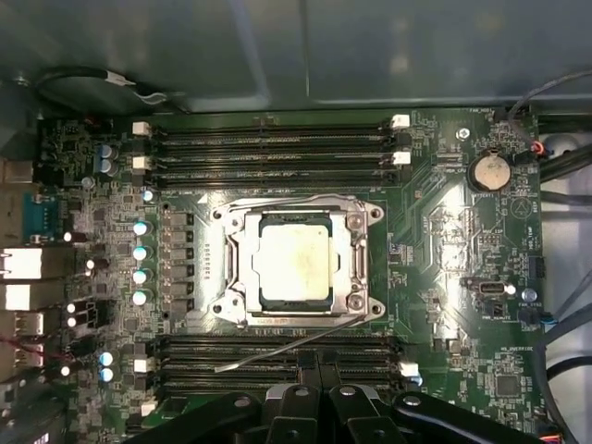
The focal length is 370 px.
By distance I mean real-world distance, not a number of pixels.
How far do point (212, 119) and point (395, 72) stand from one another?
0.109 meters

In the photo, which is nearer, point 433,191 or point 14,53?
point 14,53

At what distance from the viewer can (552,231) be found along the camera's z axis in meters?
0.223

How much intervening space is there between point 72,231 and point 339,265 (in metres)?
0.160

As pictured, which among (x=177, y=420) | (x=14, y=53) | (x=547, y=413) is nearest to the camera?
(x=177, y=420)

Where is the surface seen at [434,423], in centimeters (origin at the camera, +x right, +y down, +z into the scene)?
(3.8, 5.4, 9.9)

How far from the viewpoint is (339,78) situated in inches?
7.17

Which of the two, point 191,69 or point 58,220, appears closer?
point 191,69

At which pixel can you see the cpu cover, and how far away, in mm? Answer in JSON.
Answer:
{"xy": [356, 264], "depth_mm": 210}

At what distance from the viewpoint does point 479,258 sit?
21.1cm

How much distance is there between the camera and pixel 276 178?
8.54 inches

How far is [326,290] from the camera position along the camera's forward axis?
20.8 centimetres

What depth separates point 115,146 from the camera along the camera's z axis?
0.224m

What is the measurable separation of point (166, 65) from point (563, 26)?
6.51 inches

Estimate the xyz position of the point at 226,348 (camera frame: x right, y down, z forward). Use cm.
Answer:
(-4.0, 7.2, 21.6)

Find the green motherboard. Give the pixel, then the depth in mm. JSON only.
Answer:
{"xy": [444, 232], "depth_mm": 213}

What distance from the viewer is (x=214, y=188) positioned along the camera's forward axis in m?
0.220

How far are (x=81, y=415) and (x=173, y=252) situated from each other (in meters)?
0.116

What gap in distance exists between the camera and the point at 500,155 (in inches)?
8.21
